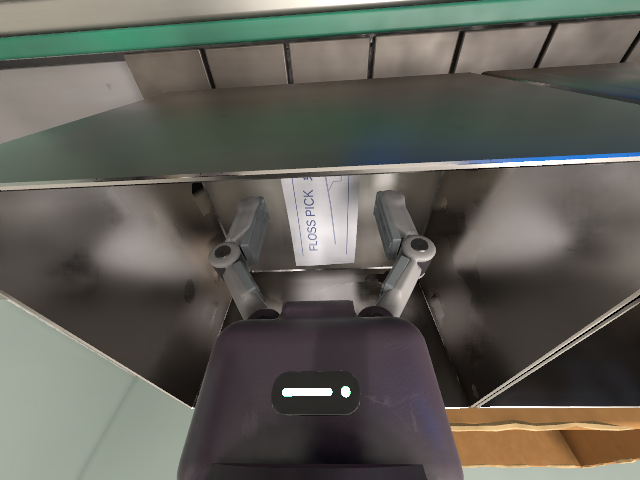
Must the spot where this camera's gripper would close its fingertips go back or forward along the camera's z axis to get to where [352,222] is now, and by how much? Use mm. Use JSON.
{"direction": "forward", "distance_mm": 38}

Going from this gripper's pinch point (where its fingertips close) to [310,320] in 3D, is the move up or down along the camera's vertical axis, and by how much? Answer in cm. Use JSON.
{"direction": "down", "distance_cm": 3.8}

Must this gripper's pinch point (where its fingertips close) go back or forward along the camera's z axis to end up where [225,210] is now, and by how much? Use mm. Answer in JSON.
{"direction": "forward", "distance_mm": 36}

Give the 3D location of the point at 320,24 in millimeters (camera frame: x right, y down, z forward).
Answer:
(0, -90, 94)

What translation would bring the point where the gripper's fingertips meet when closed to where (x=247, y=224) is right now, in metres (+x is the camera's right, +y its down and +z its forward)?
(-0.033, 0.009, -0.016)

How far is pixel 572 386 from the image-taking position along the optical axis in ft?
0.40

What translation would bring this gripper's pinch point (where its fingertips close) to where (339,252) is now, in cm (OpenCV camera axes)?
(1.5, 2.6, 5.7)

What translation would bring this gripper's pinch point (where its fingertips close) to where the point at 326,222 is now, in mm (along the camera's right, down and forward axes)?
(4, 4, 38)

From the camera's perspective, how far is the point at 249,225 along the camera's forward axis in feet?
0.34

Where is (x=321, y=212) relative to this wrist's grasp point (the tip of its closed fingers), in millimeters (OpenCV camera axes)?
(1, -3, 33)

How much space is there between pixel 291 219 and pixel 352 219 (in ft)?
0.14

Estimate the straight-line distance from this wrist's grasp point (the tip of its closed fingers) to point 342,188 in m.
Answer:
0.03

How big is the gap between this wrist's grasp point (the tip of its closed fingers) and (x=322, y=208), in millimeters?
31

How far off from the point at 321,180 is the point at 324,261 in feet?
0.23

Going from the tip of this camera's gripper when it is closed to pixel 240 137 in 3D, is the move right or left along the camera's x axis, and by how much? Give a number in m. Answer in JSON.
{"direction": "left", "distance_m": 0.017}

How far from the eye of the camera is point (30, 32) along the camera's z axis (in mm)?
97

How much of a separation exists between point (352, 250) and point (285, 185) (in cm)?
7.2

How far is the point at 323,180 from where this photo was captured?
0.14 metres

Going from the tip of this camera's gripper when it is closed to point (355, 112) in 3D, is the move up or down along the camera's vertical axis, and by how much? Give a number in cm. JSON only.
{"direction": "up", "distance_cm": 1.7}

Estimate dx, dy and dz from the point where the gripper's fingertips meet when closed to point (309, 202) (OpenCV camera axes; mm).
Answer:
(-7, -9, 28)
